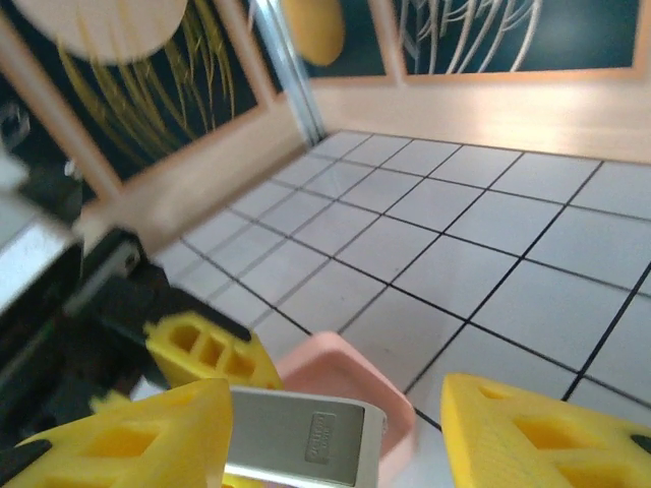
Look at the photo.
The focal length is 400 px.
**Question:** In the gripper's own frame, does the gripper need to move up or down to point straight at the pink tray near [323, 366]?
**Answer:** down

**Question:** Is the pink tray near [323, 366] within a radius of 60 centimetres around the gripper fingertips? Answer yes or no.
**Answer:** yes

